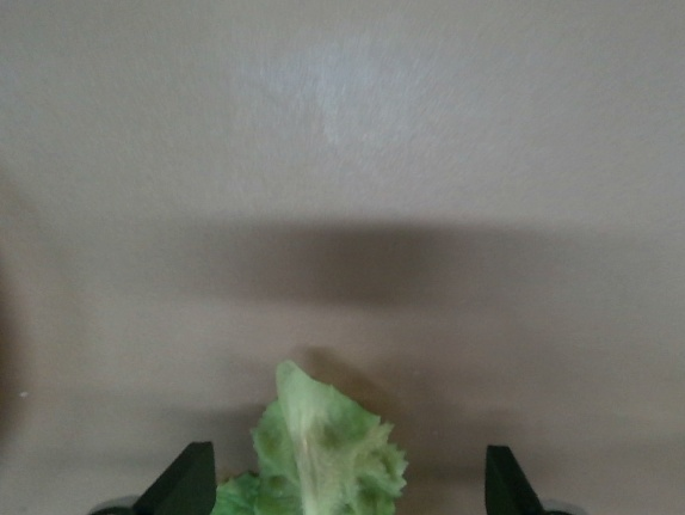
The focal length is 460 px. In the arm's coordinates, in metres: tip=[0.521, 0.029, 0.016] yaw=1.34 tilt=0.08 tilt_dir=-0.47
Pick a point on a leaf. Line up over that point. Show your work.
Leaf: pixel (316, 485)
Spot straight below the gripper: (355, 453)
Gap right in the picture: about -0.015 m
Gap up in the picture: about -0.012 m
Picture right, in the arm's axes = (cos(yaw), sin(yaw)) = (cos(1.34), sin(1.34)) = (0.229, 0.973)
Picture up, in the arm's axes = (-sin(yaw), cos(yaw)) = (-0.973, 0.229)
Move = gap right * picture right + gap up * picture up = -0.015 * (0.229, 0.973) + (-0.012) * (-0.973, 0.229) = (0.008, -0.017) m
Target = tip + move = (0.521, 0.029) + (0.008, -0.017) = (0.529, 0.012) m
Length of the move = sqrt(0.008^2 + (-0.017)^2) = 0.019 m
Lined up before the move (within 0.02 m)? 0.019 < 0.02, so yes
